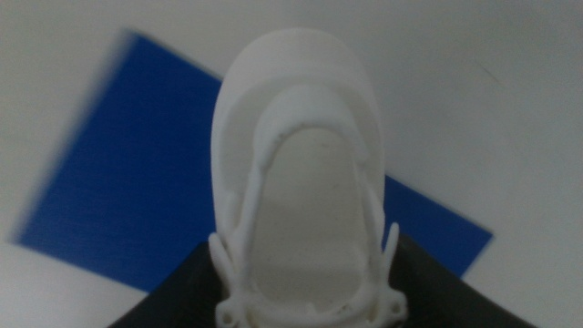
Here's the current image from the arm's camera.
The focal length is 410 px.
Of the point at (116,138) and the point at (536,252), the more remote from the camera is the point at (536,252).
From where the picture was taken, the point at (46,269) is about 7.1 inches away.
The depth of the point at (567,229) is 9.0 inches.
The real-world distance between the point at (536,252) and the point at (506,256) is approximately 0.8 inches.
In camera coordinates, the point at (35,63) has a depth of 6.0 inches.
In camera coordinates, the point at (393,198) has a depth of 7.8 inches.
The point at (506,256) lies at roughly 8.9 inches from the camera.
